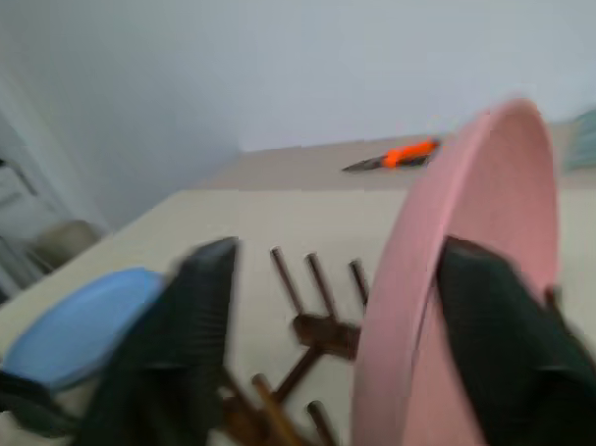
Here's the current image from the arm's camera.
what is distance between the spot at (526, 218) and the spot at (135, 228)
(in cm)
Approximately 74.7 cm.
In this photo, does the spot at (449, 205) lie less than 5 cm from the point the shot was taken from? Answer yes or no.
No.
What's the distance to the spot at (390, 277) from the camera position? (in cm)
Approximately 9.2 cm.
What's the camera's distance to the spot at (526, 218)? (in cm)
Approximately 19.1 cm.
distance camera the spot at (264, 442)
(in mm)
Approximately 249 mm.
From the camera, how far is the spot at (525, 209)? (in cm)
Approximately 18.8 cm.
